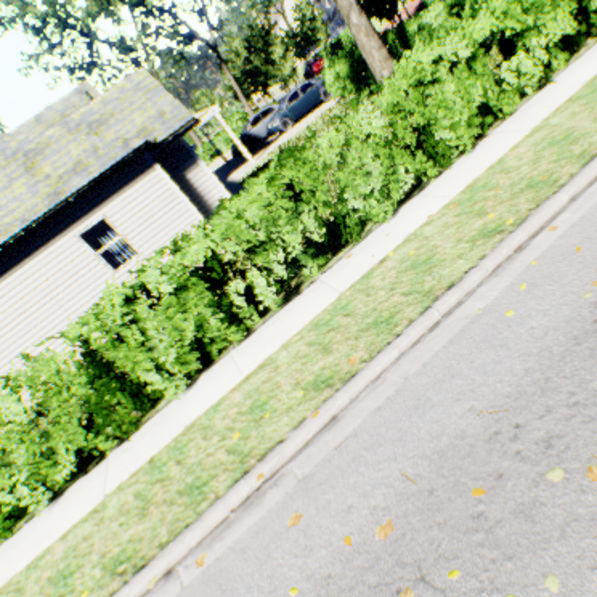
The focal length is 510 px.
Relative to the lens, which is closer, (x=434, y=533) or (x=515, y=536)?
(x=515, y=536)

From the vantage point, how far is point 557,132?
6.85 metres

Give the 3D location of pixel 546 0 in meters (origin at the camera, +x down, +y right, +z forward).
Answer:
(-5.26, 4.37, 8.34)

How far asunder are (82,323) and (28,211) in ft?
31.8

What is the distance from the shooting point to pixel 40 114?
2833cm

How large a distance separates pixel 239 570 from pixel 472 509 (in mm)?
2166

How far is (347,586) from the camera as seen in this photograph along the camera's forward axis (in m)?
3.65

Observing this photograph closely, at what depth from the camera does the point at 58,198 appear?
1558 cm

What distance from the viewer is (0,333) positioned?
1615 cm

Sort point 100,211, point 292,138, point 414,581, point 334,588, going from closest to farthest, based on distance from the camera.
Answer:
point 414,581 → point 334,588 → point 100,211 → point 292,138

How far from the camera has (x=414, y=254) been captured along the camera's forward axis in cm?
676

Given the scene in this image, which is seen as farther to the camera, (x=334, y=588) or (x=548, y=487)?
(x=334, y=588)

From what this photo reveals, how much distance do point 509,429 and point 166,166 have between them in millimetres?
15066

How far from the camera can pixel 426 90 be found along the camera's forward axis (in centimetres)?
815

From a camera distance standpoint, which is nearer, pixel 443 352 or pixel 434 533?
pixel 434 533

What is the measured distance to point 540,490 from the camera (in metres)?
3.17

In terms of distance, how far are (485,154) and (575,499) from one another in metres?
6.29

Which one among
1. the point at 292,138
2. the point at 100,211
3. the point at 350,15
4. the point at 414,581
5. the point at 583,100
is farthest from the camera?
the point at 292,138

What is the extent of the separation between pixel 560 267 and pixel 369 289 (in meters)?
2.63

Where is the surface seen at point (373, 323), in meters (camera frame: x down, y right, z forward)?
(0.29, 0.92, 6.04)

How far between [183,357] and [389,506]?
4.70m

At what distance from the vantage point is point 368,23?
14040 mm

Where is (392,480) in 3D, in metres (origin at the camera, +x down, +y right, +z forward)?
(1.46, 0.78, 4.11)
